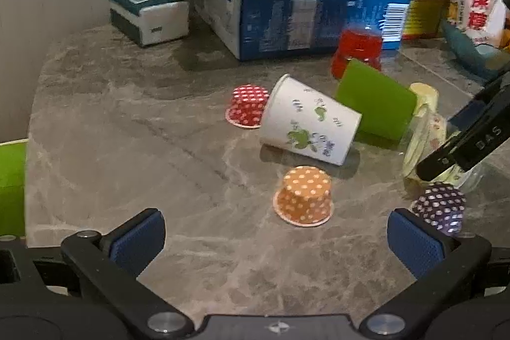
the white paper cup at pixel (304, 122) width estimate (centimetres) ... 8
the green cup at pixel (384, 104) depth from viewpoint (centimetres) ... 37
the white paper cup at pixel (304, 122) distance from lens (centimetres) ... 32
